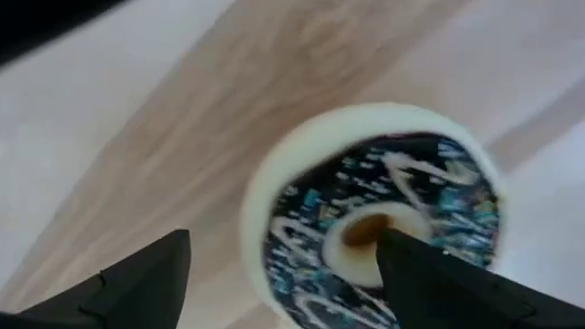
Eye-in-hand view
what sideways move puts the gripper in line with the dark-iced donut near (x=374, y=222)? right by 2.5 cm
